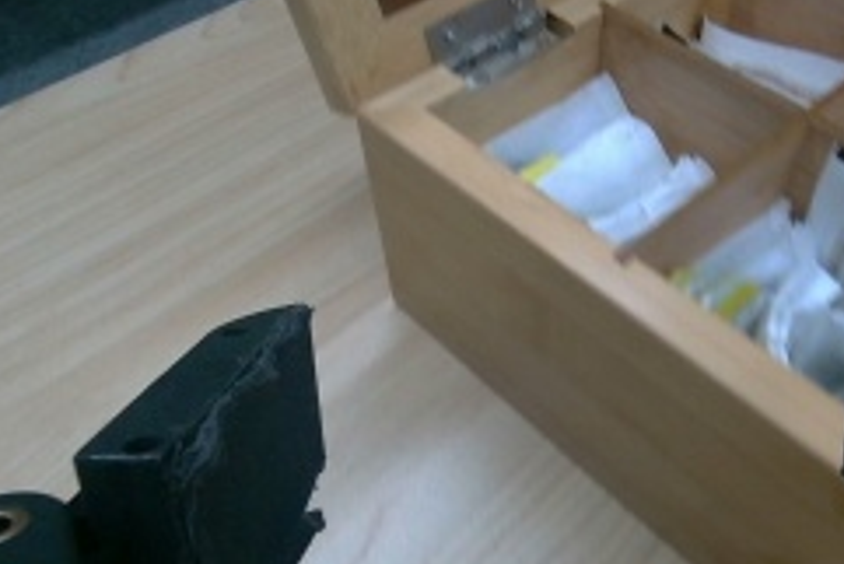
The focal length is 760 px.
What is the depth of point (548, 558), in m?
0.198
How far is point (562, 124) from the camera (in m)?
0.219
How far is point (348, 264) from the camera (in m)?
0.257
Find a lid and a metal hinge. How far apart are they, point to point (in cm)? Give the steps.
Lid: pixel (362, 15), depth ≈ 18.1 cm
Metal hinge: pixel (492, 33), depth ≈ 20.6 cm
Gap in the image plane ≈ 3.0 cm
Depth gap = 20.6 - 18.1 = 2.5 cm
Total distance = √(gap in the image plane² + depth gap²) = √(3.0² + 2.5²) = 3.9 cm
